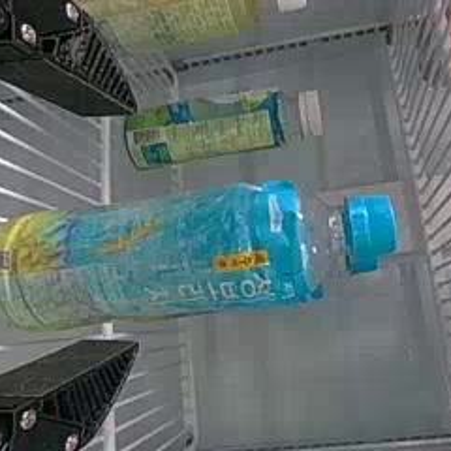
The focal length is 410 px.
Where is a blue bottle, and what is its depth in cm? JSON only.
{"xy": [241, 247], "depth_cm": 18.5}
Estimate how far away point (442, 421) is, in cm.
41.8
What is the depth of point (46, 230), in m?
0.203
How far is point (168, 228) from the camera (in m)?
0.192
